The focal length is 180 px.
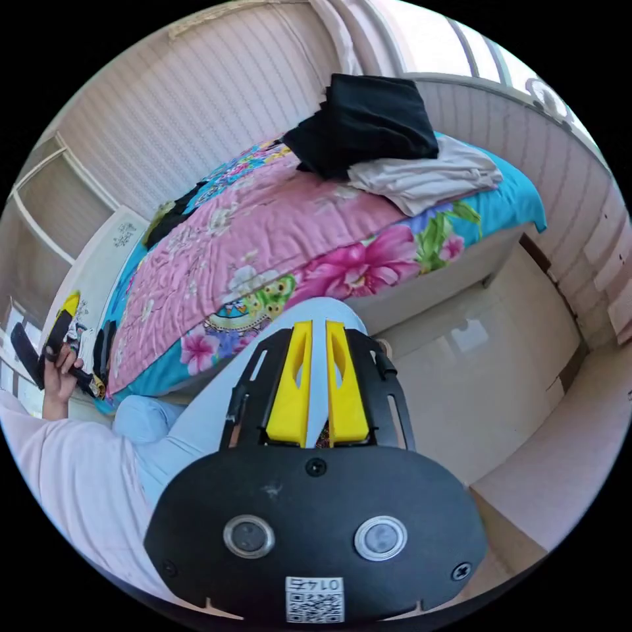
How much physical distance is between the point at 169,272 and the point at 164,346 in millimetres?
354

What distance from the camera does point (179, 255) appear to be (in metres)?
0.648

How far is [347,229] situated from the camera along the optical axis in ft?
1.199

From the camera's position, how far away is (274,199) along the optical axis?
0.527 metres

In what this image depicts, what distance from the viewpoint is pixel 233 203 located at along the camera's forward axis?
66.3 cm

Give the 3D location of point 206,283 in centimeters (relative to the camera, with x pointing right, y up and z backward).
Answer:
(-30.6, 11.2, -45.7)

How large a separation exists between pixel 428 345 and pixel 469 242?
0.550 meters

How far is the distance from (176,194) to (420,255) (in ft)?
8.996

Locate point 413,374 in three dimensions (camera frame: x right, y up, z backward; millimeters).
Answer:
(434, -226, -734)

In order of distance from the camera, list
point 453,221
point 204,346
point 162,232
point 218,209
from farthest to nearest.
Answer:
point 162,232 > point 218,209 > point 204,346 > point 453,221

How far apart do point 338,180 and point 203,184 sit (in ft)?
5.340

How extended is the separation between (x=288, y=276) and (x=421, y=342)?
2.303 feet

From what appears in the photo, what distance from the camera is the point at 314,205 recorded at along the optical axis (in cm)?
43.0

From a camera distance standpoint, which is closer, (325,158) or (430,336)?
(325,158)

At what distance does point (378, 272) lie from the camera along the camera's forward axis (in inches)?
14.08

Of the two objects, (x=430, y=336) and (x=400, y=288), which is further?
(x=430, y=336)

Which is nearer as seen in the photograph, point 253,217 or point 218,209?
point 253,217

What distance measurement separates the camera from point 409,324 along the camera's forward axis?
2.677 feet

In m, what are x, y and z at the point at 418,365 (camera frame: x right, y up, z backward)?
(0.462, -0.190, -0.740)

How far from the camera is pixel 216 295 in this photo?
419 mm

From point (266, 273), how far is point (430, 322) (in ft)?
2.559

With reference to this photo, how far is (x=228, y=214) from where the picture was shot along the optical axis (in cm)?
62.0

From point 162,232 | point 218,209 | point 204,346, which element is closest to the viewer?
point 204,346
